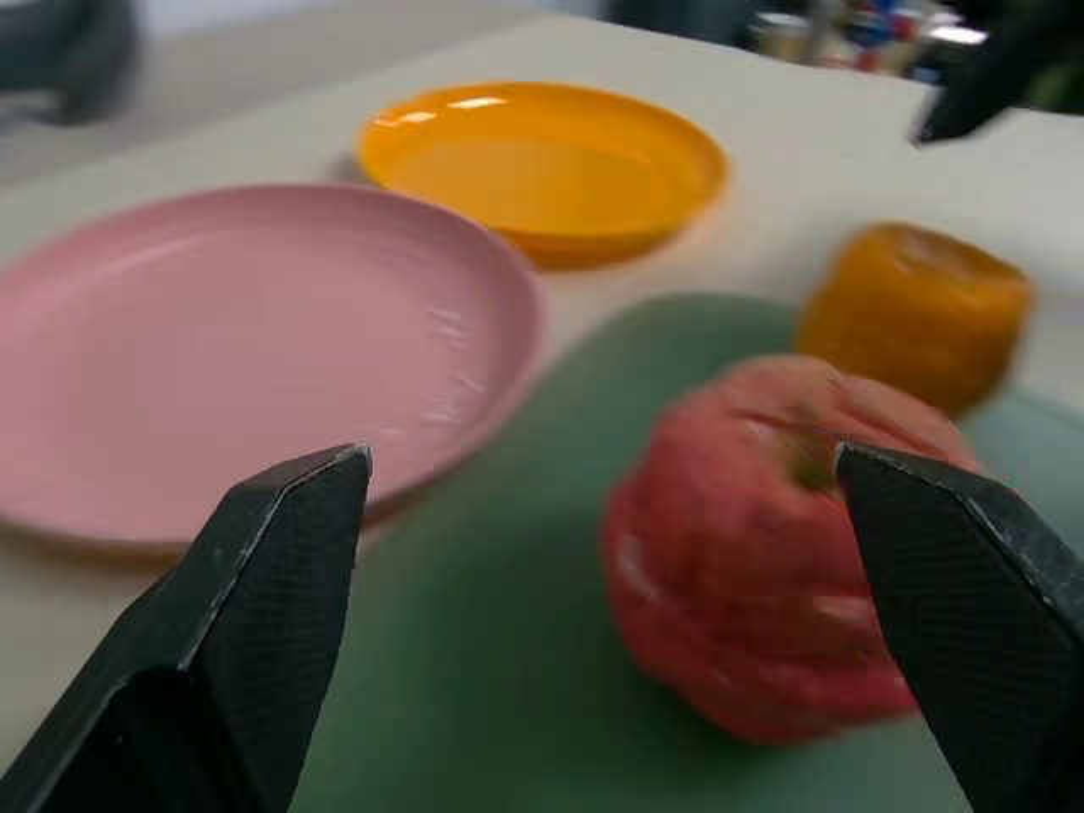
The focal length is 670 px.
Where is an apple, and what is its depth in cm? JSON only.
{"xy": [779, 544], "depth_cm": 11.2}
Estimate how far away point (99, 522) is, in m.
0.177
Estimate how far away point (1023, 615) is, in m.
0.062
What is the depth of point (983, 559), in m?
0.068
